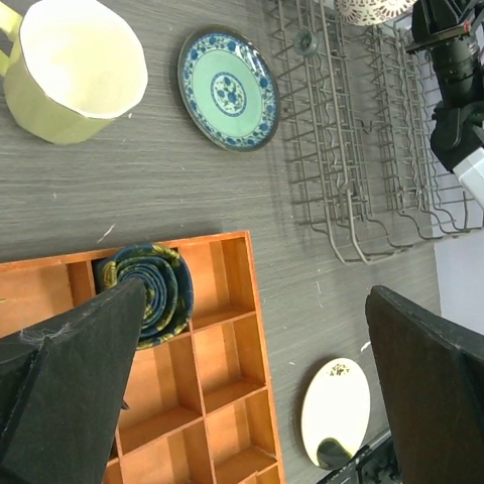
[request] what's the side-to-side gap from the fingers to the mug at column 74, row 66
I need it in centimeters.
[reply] Left 15.3 cm
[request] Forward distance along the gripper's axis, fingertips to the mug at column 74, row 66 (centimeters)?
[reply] 23.6 cm
